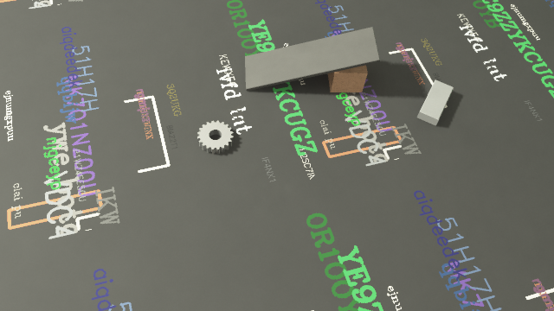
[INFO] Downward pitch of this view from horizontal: 56 deg
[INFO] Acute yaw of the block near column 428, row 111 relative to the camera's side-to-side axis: 62 deg
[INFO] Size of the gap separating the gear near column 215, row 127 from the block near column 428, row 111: 8.4 inches
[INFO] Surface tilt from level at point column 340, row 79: 90 deg
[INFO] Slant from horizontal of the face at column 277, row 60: 19 deg
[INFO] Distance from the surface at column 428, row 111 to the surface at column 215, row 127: 9.6 inches
